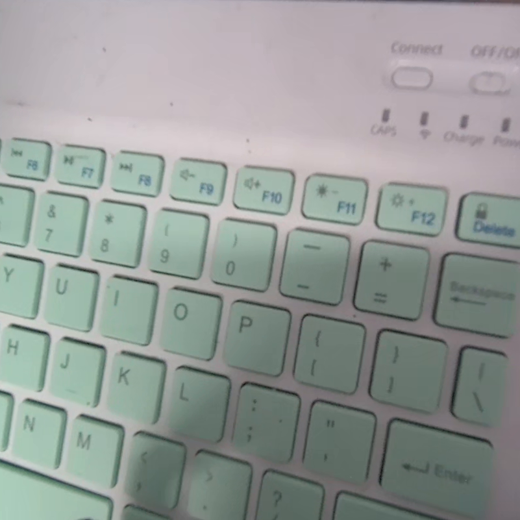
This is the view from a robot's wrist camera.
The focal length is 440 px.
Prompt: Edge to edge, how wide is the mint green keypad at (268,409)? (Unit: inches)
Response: 0.5 inches.

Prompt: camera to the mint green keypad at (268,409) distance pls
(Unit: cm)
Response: 9.9 centimetres.

